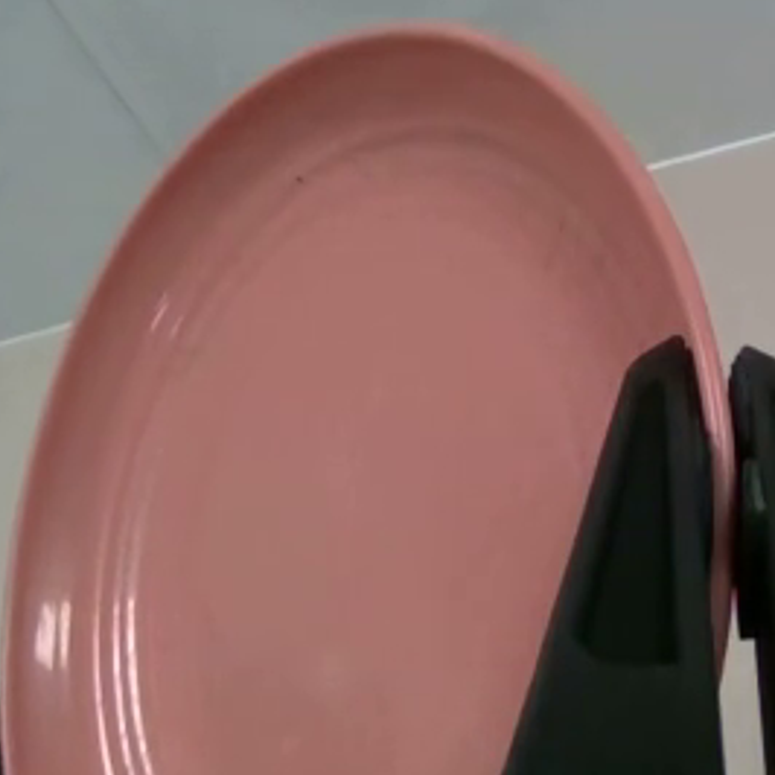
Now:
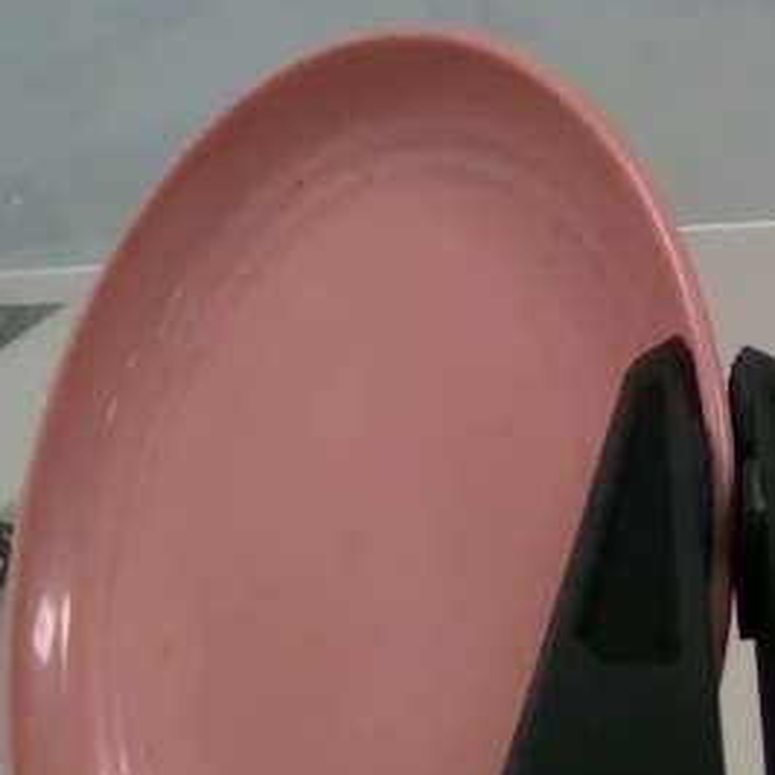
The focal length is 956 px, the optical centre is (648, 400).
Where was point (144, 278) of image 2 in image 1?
moved
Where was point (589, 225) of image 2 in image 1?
moved
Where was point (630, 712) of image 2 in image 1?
on the gripper
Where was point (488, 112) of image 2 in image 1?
moved
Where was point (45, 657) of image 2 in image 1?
moved
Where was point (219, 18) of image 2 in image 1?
out of view
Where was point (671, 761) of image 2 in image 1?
on the gripper
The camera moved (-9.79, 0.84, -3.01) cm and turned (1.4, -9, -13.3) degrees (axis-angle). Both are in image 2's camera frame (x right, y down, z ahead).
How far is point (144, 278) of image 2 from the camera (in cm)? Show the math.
Match in image 1: it moved, so can't triangulate
Depth by eye ≈ 17.9 cm
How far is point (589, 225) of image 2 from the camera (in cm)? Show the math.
Match in image 1: it moved, so can't triangulate
Depth by eye ≈ 13.9 cm
